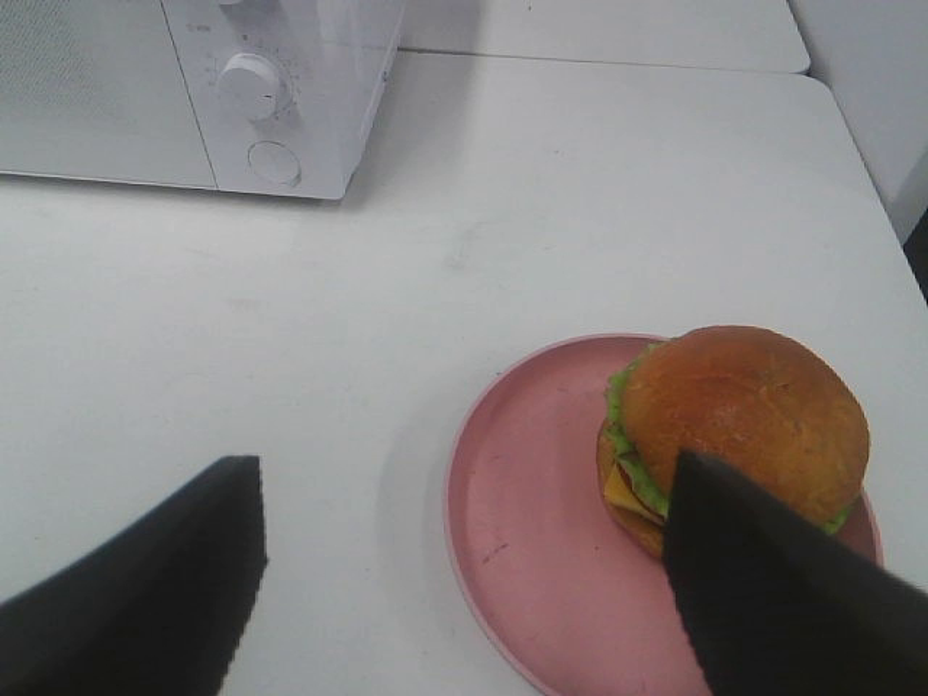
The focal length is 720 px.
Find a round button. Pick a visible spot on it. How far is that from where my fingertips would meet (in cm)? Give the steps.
Where the fingertips would meet: pixel (465, 507), depth ~ 12.0 cm
Round button: pixel (271, 160), depth ~ 50.4 cm
Forward = object depth - fingertip depth = 50.4 - 12.0 = 38.4 cm
Right of the fingertips ~ -13.4 cm
Down from the fingertips ~ -14.2 cm
Distance = sqrt(forward**2 + right**2 + down**2) = sqrt(38.4**2 + (-13.4)**2 + (-14.2)**2) = 43.1 cm
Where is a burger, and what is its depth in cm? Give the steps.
Position in the image: (740, 395)
Opposite edges: (598, 452), (863, 417)
Apparent size = sqrt((863 - 598)**2 + (452 - 417)**2) = 267 px
Real size ~ 11.9 cm
Depth = focal length * real size / apparent size = 720 * 11.9 / 267 = 32.1 cm
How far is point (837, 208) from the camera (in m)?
0.555
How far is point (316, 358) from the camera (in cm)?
45.0
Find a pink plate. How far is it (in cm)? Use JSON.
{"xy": [566, 595], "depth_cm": 35.1}
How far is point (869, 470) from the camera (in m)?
0.405
